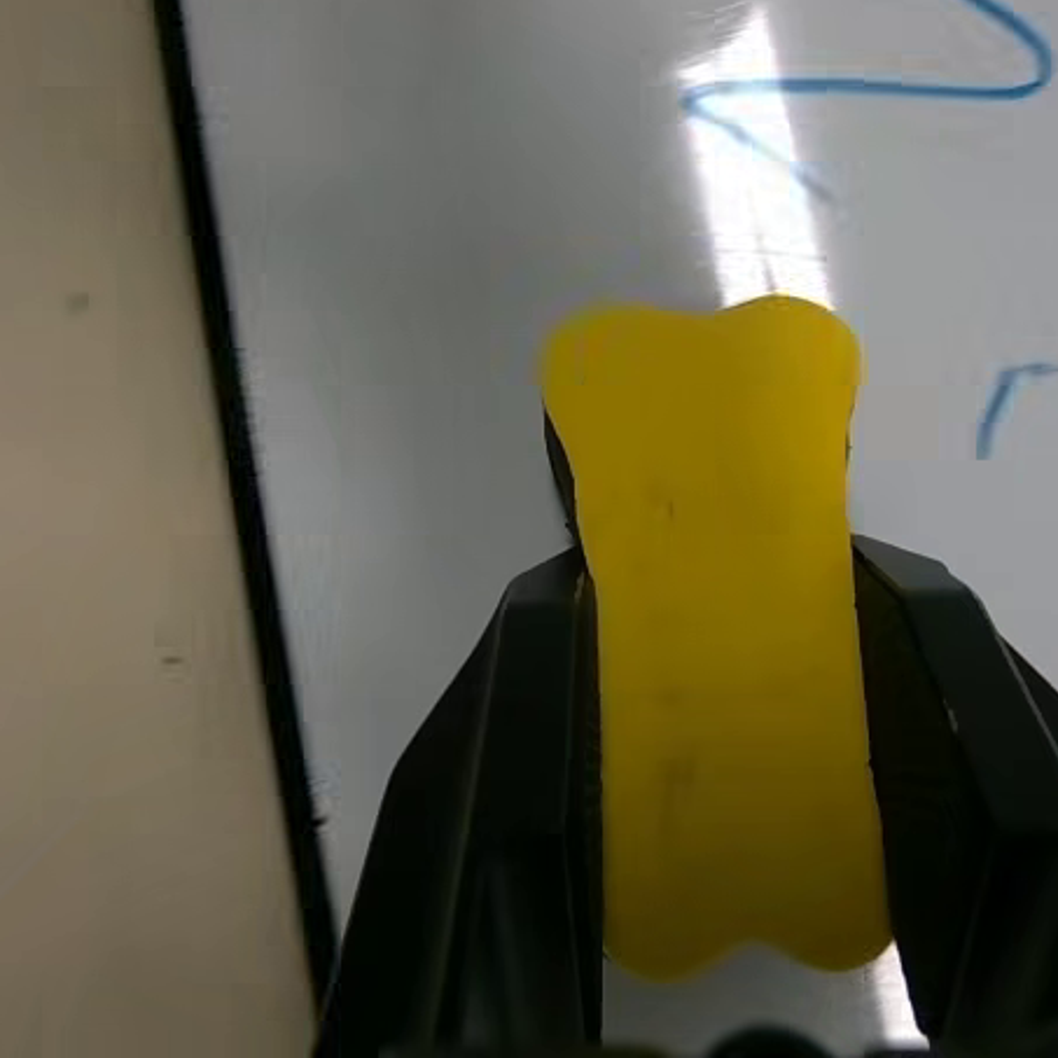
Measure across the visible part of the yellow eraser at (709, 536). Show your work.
True size ≈ 5.8 cm
Edges: (697, 313), (732, 950)
Size in the image = √((732 − 697)² + (950 − 313)²) = 638 px
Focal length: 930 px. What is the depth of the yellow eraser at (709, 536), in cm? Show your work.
Distance from the camera = focal length × true size / size in the image = 930 × 5.8 / 638 = 8.5 cm
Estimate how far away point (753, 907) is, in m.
0.07
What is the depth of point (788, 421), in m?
0.09
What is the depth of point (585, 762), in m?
0.07
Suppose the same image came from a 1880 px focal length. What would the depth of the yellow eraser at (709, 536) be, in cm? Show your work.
Distance from the camera = focal length × true size / size in the image = 1880 × 5.8 / 638 = 17.1 cm
